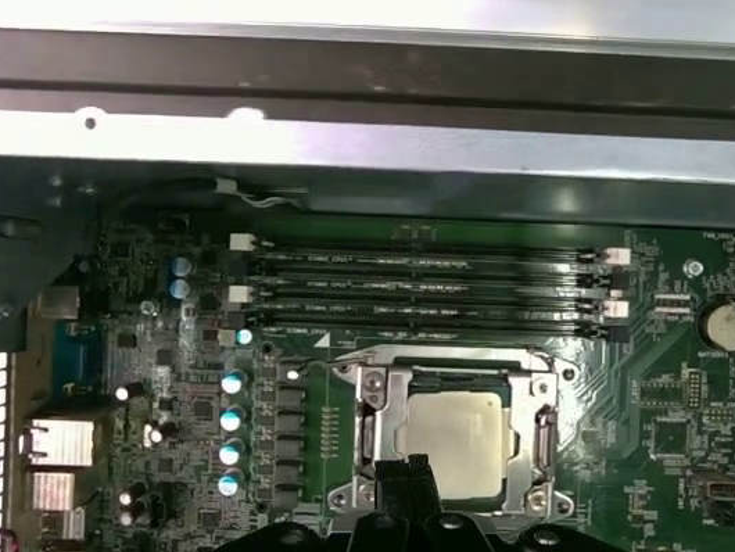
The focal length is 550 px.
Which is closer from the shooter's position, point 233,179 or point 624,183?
point 624,183

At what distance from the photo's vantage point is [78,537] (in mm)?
214

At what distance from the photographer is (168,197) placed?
194mm

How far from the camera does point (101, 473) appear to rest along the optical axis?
22.3cm

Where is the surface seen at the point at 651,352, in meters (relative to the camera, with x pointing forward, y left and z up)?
(0.231, -0.120, -0.033)

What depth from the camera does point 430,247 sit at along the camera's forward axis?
0.23 metres

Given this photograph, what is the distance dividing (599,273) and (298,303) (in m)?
0.12

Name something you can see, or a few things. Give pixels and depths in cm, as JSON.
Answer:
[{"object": "cpu cover", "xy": [452, 379], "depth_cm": 22.5}, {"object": "case wall", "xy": [376, 71], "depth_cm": 7.9}]

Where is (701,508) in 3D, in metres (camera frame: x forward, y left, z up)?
(0.231, -0.141, -0.099)

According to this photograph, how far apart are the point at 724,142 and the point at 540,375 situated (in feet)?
0.52

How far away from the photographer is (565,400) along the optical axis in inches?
9.06

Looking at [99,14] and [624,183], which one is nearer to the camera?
[624,183]

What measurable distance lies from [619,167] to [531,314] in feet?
0.51

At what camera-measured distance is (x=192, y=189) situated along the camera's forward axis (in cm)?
17.9

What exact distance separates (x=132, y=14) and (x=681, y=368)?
292 mm

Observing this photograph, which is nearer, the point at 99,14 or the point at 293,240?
the point at 293,240

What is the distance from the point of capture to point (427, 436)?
22.2cm

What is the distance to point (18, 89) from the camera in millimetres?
80
